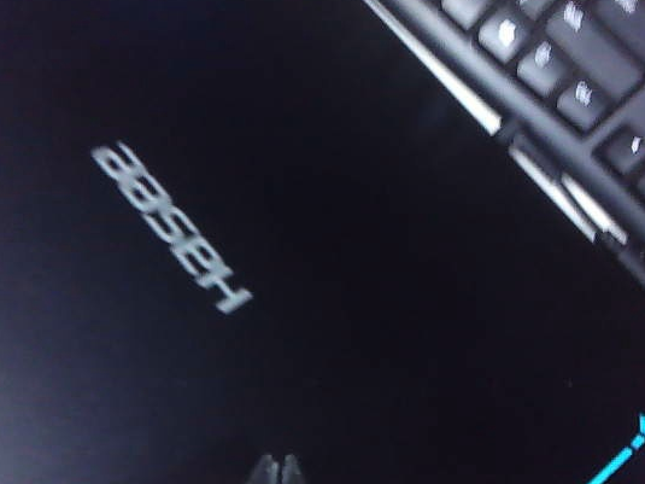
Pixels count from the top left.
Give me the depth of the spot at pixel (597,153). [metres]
About 0.253m from the camera.
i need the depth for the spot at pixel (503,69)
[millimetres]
Looks like 261mm.
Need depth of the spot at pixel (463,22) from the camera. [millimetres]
Maybe 263mm.
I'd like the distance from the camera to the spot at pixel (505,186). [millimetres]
Looks like 246mm.
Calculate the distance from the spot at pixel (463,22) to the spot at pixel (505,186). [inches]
~3.3in
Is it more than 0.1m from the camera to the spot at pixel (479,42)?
Yes
